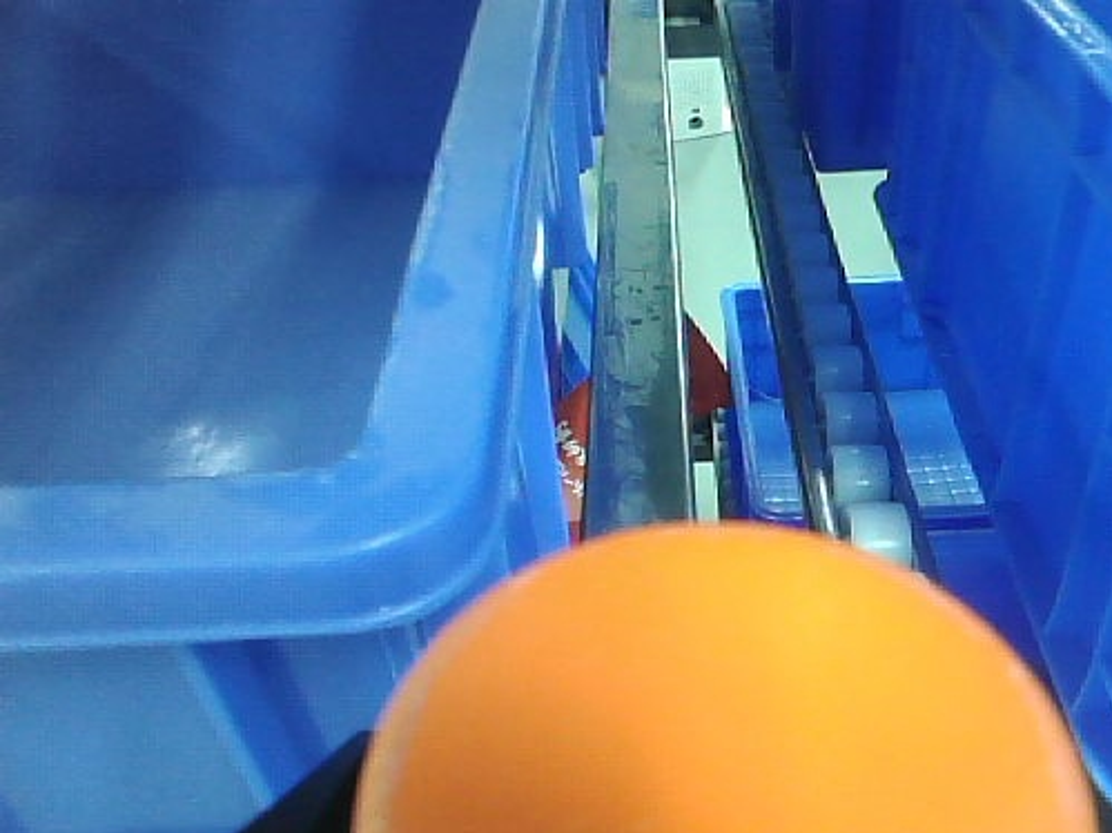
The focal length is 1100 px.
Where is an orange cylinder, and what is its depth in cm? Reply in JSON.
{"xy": [720, 800], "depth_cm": 7.0}
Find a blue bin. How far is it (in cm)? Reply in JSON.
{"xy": [290, 217], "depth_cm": 51.8}
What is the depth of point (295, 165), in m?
0.534
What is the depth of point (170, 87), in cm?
50.7
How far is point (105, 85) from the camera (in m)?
0.503
